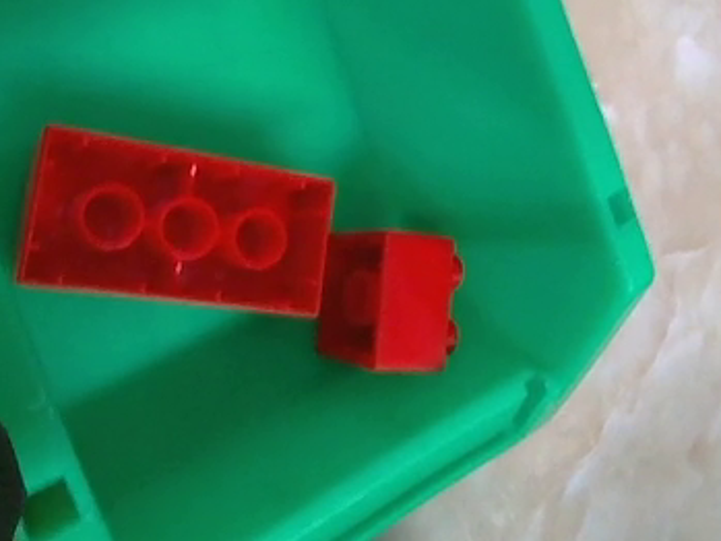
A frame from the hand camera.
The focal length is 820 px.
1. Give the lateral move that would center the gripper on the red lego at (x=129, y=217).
58 mm left
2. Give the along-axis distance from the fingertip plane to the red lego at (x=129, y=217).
75 mm
